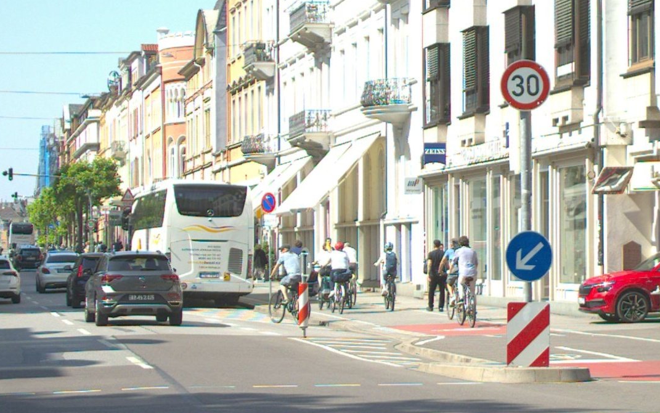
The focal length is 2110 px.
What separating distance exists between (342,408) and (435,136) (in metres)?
43.4

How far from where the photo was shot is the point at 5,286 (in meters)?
63.2

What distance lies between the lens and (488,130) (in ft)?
181

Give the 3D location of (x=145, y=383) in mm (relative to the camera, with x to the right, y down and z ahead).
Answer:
(-2065, 1975, 23724)

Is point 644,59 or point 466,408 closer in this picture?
point 466,408

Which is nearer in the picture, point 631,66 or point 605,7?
point 631,66

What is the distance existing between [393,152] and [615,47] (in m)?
25.8

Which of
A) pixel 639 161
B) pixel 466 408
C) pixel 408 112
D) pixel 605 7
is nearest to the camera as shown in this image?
pixel 466 408

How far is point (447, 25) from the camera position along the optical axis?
60267 millimetres

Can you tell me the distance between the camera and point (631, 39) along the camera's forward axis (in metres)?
44.0

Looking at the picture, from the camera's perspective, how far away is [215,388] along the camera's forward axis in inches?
881

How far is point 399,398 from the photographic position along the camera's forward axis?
21201 millimetres

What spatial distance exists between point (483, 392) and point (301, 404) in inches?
103

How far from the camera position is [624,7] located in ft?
145

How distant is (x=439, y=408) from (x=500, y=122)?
35.2 metres

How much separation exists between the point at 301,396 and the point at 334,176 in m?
52.6

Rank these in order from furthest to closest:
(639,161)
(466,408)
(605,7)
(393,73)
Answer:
(393,73) > (605,7) > (639,161) > (466,408)

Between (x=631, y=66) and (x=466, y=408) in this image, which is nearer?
(x=466, y=408)

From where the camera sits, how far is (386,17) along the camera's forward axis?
232 feet

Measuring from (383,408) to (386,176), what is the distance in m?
52.1

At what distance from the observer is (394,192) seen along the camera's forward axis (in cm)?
6997

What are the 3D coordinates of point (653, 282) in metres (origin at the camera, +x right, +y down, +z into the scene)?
(6.38, 1.49, 41.42)

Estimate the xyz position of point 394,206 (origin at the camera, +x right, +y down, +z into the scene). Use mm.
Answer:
(2138, -14, 70196)
